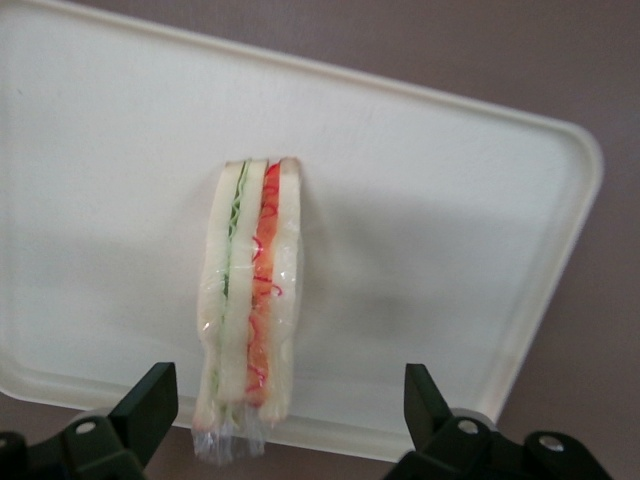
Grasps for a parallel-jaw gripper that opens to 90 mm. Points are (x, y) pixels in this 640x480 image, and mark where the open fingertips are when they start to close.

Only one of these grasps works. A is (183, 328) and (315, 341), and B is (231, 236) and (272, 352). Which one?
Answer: A

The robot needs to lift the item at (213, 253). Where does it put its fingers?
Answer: [[187, 295], [318, 300]]

